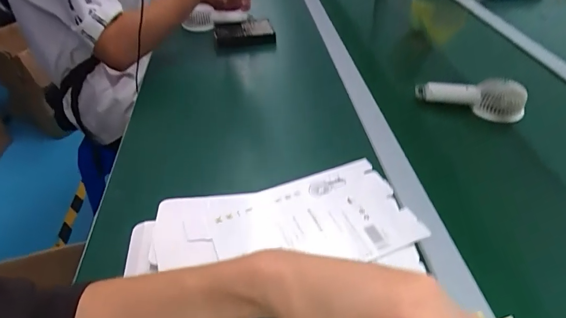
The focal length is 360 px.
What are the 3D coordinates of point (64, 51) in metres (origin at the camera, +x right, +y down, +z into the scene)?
(-0.526, -0.259, 0.871)

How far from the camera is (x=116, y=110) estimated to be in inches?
35.73

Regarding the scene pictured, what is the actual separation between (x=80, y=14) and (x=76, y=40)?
142 millimetres

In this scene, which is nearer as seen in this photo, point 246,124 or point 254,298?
point 254,298

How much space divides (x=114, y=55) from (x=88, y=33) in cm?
6.2

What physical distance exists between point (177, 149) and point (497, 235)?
101.4 centimetres

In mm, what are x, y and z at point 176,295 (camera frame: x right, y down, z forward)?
(-71, 91, 240)

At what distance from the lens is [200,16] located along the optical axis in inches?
40.35

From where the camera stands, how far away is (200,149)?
51.34 inches

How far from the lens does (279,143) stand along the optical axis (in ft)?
3.933

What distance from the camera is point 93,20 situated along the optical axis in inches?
27.58

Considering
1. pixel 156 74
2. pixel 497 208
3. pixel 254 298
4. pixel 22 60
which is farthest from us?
pixel 22 60

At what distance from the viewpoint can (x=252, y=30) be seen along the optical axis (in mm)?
893

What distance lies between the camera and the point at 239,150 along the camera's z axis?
48.42 inches

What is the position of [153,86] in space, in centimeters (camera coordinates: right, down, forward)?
(-41.5, -23.4, 116.1)

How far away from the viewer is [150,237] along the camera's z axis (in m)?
0.434

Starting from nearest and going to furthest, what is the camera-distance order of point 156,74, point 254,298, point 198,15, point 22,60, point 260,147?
point 254,298 < point 198,15 < point 156,74 < point 260,147 < point 22,60

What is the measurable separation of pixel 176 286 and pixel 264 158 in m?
0.999

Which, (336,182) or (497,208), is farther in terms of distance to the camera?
(497,208)

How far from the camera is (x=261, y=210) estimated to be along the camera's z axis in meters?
0.446

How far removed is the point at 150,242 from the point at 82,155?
0.752m

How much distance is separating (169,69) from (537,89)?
1033mm

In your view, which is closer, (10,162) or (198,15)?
(198,15)
